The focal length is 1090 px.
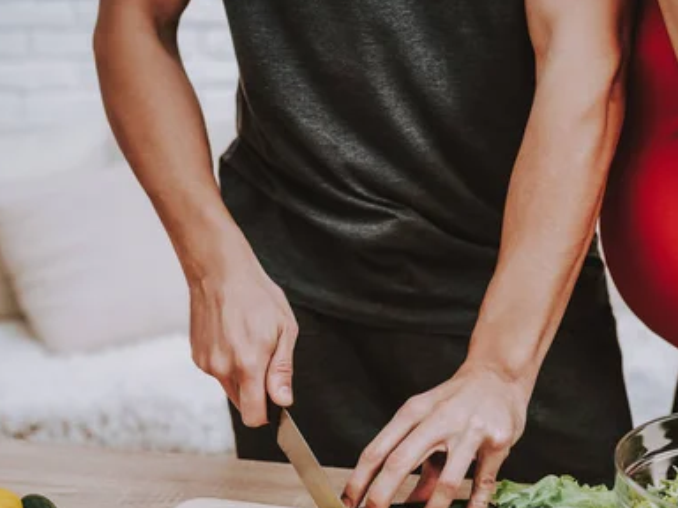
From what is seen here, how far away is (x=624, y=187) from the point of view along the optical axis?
1384 millimetres

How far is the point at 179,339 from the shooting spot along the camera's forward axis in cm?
298

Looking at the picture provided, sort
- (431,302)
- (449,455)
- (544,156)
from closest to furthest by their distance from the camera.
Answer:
(449,455) → (544,156) → (431,302)

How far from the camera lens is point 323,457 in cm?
169

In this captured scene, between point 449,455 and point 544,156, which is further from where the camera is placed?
point 544,156

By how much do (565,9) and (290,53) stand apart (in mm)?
400

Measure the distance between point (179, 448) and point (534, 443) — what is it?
1305 millimetres

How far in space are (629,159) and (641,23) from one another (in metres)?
0.17

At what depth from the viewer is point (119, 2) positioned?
160cm

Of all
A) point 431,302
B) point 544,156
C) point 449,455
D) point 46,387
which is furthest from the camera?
point 46,387

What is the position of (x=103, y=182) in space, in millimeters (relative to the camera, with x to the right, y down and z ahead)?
(-672, -204, 3166)

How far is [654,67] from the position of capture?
1344 mm

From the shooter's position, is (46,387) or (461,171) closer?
(461,171)

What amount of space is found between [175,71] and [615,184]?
0.66 m

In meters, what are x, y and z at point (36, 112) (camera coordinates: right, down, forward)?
(-0.97, -0.46, 3.56)

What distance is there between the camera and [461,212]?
156cm

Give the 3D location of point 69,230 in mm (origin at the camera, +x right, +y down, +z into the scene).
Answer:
(-745, -66, 3080)

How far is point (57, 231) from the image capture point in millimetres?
3076

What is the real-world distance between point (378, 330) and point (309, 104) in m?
0.35

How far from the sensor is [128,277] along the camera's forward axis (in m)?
3.02

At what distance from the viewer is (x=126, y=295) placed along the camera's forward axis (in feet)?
9.84

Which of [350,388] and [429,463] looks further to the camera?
[350,388]

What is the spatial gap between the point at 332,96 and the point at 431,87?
0.14 metres
